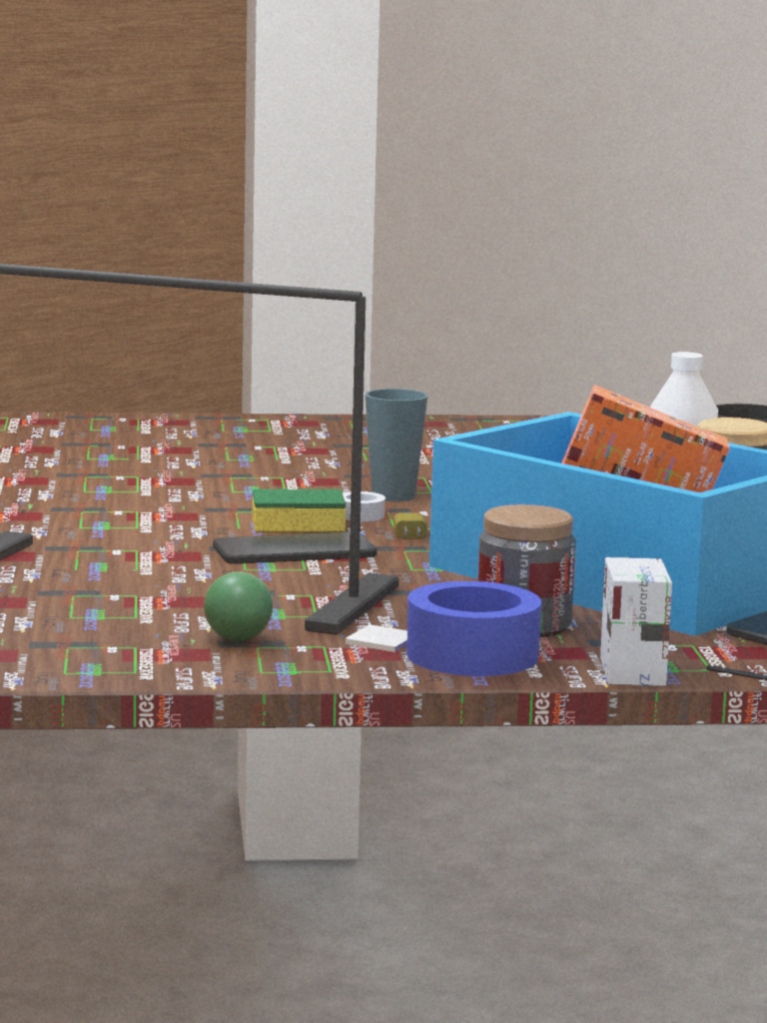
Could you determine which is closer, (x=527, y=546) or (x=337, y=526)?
(x=527, y=546)

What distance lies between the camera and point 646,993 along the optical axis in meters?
3.212

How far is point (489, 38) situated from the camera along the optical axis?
211.32 inches

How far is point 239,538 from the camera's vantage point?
2.228 meters

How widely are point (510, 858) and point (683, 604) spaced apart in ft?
5.727

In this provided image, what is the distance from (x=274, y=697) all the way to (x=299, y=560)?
1.275 ft

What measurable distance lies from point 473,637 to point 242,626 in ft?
0.637

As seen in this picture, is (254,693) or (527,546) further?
(527,546)

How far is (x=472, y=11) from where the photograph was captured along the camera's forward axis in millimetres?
5386

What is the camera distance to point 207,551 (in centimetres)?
221.1

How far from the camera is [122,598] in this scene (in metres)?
2.048

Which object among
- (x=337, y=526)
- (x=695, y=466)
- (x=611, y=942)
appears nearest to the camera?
(x=695, y=466)

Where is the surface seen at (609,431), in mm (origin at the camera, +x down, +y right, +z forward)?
(-71, 201, 2089)

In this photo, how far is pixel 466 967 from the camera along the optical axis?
3.278m

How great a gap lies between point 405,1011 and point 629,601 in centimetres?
144.6

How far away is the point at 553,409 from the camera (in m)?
5.426

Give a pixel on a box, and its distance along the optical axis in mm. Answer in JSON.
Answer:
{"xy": [635, 621], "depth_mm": 1836}

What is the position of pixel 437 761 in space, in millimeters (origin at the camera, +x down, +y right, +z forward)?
(435, 95, 4092)
